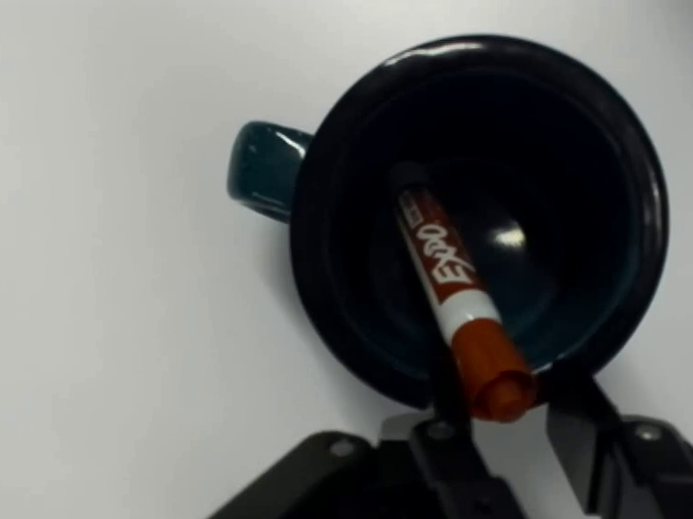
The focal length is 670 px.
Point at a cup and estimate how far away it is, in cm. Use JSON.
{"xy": [486, 107], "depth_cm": 20.1}
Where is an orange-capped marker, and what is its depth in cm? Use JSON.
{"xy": [498, 380], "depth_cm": 16.2}
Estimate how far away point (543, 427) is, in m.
0.268
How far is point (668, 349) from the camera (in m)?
0.265
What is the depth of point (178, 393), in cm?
27.9
